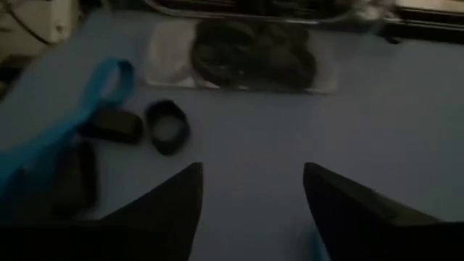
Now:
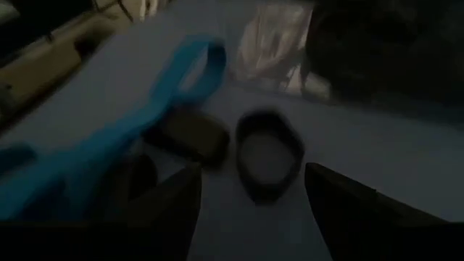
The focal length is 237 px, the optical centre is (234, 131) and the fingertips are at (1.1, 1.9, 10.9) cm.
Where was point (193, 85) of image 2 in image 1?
[112, 93]
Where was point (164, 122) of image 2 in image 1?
[94, 118]
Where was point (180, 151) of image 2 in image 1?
[109, 135]
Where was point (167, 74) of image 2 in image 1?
[92, 86]
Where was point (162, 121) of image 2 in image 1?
[92, 118]
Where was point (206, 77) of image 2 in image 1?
[121, 87]
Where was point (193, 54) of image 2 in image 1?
[106, 73]
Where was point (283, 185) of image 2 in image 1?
[180, 141]
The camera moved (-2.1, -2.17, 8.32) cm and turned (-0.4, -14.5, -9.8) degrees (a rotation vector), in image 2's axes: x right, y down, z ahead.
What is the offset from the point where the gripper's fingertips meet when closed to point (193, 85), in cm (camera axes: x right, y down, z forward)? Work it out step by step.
In image 1: (112, 93)
Lens distortion: small
Corrected for the turn = (112, 93) rotated by (0.4, 14.5, 9.8) degrees = (187, 81)
Disparity in x = 187 - 193 = -6 px, too small to triangulate
Estimated depth ≈ 16.6 cm
Right of the camera = (x - centre x) * depth / focal length = (193 - 234) * 16.6 / 237 = -2.9 cm
Down from the camera = (y - centre y) * depth / focal length = (85 - 131) * 16.6 / 237 = -3.2 cm
From the fingertips = (right, down, depth) - fingertips = (-2.9, -3.2, 16.6) - (1.1, 1.9, 10.9) = (-4.0, -5.1, 5.7) cm
Is that point where the fingertips would close? no
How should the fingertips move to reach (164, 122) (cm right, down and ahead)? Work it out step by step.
In image 1: (94, 118)
Lens distortion: small
Corrected for the turn = (94, 118) rotated by (0.4, 14.5, 9.8) degrees = (169, 101)
Disparity in y = 101 - 122 = -21 px
Pixels from centre = 101 - 131 = -30 px
Depth = (focal length * move down - pixels from centre * move ahead) / disparity = (237 * (-2.17) - (-30) * 8.32) / (-21) = (-514.29 - (-249.6)) / (-21) = -264.69 / (-21) = 12.6 cm
Right of the camera = (x - centre x) * depth / focal length = (164 - 234) * 12.6 / 237 = -3.7 cm
Down from the camera = (y - centre y) * depth / focal length = (122 - 131) * 12.6 / 237 = -0.5 cm
From the fingertips = (right, down, depth) - fingertips = (-3.7, -0.5, 12.6) - (1.1, 1.9, 10.9) = (-4.8, -2.4, 1.7) cm
Is that point where the fingertips would close? no
